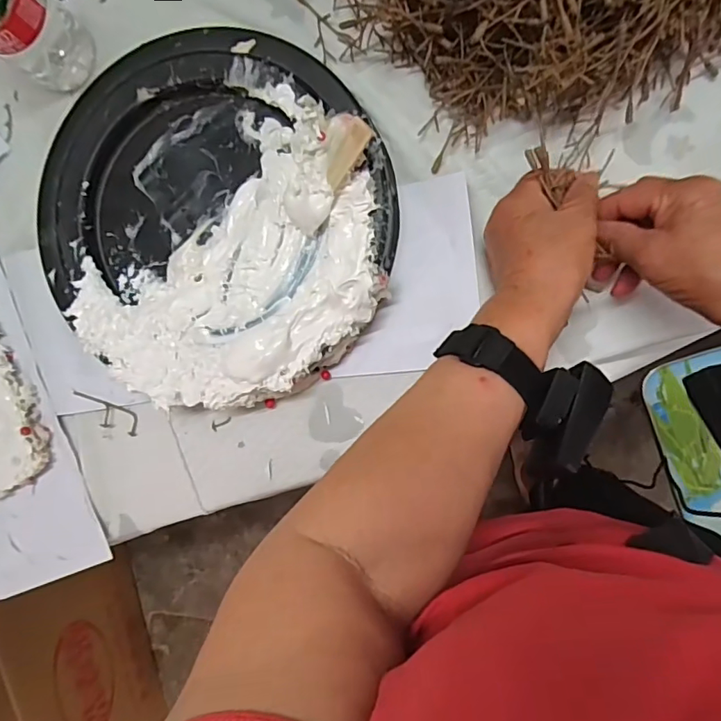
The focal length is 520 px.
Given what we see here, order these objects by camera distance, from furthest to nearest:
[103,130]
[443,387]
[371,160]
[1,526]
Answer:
[1,526]
[103,130]
[371,160]
[443,387]

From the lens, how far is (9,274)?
1.538 feet

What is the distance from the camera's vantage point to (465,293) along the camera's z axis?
401mm

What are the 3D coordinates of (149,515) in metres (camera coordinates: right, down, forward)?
(-0.187, 0.137, 0.459)

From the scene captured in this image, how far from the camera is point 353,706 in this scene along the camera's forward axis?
177 millimetres

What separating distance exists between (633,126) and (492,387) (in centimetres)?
26.6

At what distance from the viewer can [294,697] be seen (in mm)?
173

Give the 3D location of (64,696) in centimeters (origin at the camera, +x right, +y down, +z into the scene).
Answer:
(-55.8, 63.4, 97.9)

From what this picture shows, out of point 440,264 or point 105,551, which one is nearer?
point 440,264

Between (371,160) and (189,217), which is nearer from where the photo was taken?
(371,160)

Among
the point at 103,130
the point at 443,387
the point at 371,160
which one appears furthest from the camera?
the point at 103,130

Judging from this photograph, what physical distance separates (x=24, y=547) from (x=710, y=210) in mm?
593

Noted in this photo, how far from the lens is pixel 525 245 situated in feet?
1.045

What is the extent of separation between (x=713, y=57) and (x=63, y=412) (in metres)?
0.595

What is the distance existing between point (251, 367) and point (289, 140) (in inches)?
6.82

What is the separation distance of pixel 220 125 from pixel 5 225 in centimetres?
22.8

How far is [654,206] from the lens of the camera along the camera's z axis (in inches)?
12.50

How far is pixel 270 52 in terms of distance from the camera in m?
0.386

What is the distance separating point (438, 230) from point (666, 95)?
0.639 feet

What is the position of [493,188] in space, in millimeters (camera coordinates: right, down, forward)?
(106, -137, 413)

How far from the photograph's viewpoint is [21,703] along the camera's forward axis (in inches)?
34.75

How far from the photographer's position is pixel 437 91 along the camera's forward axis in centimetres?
40.5
